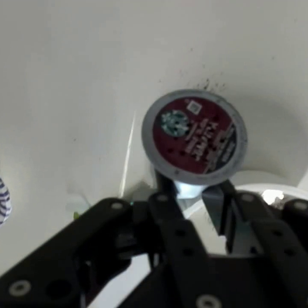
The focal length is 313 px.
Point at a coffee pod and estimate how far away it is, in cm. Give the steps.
Location: (195, 132)
Opposite edges: (142, 129), (246, 145)
Apparent size = sqrt((246 - 142)^2 + (145 - 129)^2) = 105 px
True size: about 4.6 cm
Depth = focal length * true size / apparent size = 313 * 4.6 / 105 = 13.7 cm
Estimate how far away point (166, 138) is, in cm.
13.8
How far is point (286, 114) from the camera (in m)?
0.272
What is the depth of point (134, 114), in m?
0.289
